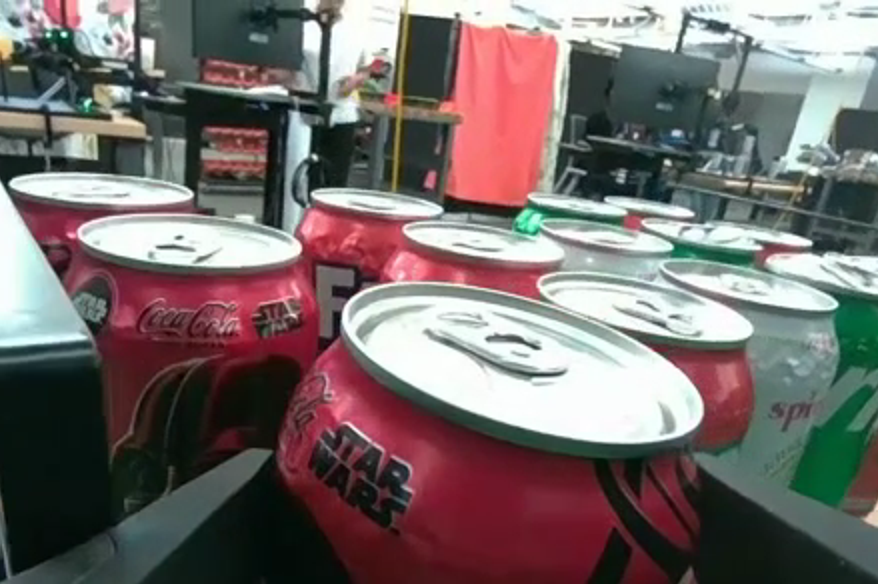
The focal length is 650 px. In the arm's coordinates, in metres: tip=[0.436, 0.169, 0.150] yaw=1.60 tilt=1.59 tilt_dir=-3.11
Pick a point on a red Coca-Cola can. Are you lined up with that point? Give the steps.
Red Coca-Cola can: pixel (495, 499)
Going straight down, the gripper lands at: (477, 477)
Offset right in the image: about -0.004 m
Offset up in the image: about -0.033 m
Image right, in the arm's axes = (cos(yaw), sin(yaw)) = (cos(1.60), sin(1.60)) = (-0.029, 1.000)
Image up, in the arm's axes = (-sin(yaw), cos(yaw)) = (-1.000, -0.029)
Move = offset right * image right + offset up * image up = -0.004 * (-0.029, 1.000) + (-0.033) * (-1.000, -0.029) = (0.033, -0.003) m
Target = tip + move = (0.436, 0.169) + (0.033, -0.003) = (0.469, 0.166) m
Length of the move = sqrt(0.033^2 + (-0.003)^2) = 0.033 m
Lined up (within 0.02 m)? 0.033 >= 0.02, so no
